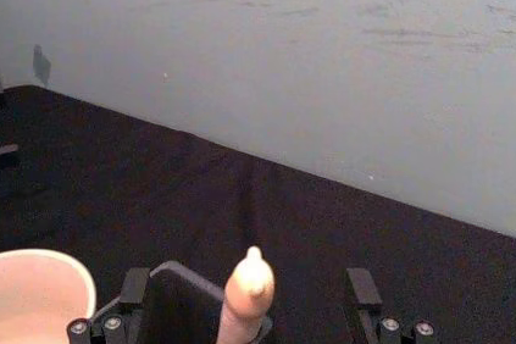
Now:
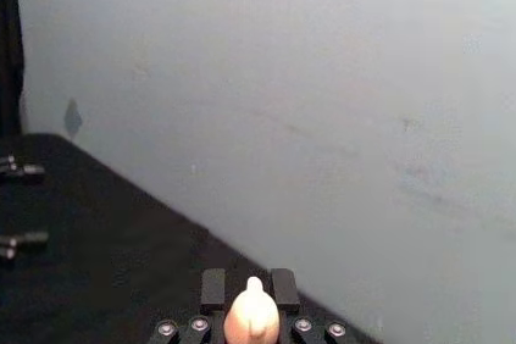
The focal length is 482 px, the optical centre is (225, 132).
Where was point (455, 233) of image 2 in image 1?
[424, 62]
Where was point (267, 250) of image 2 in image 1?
[252, 137]
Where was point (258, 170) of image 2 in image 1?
[225, 58]
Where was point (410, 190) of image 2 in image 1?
[373, 31]
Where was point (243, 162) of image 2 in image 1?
[210, 55]
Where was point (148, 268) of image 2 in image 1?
[137, 177]
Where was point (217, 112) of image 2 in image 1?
[174, 11]
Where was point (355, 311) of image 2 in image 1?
[345, 172]
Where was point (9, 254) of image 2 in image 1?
out of view
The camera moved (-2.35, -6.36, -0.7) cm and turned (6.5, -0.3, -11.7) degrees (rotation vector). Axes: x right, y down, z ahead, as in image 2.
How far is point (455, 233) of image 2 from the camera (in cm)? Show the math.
In image 1: (424, 62)
Lens distortion: small
Corrected for the turn = (424, 62) rotated by (-6.5, 0.3, 11.7) degrees = (430, 158)
Parallax in y = 158 - 233 = -75 px
Pixels from centre = 158 - 132 = 26 px
Depth = (focal length × move down - pixels from centre × move ahead) / parallax = (482 × (-6.36) - 26 × (-0.7)) / (-75) = (-3065.52 - (-18.2)) / (-75) = -3047.32 / (-75) = 40.6 cm
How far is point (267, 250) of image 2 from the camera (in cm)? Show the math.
In image 1: (252, 137)
Lens distortion: small
Corrected for the turn = (252, 137) rotated by (-6.5, 0.3, 11.7) degrees = (248, 197)
Parallax in y = 197 - 250 = -53 px
Pixels from centre = 197 - 132 = 65 px
Depth = (focal length × move down - pixels from centre × move ahead) / parallax = (482 × (-6.36) - 65 × (-0.7)) / (-53) = (-3065.52 - (-45.5)) / (-53) = -3020.02 / (-53) = 57.0 cm
